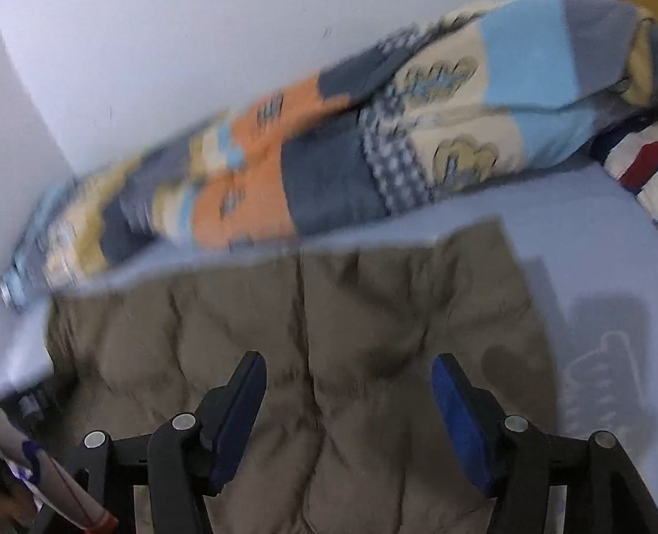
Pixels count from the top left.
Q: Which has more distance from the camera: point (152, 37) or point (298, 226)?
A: point (152, 37)
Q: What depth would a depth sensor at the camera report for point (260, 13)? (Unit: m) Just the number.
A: 0.614
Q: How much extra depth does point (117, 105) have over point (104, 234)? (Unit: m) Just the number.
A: 0.259
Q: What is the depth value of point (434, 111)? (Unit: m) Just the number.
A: 0.359
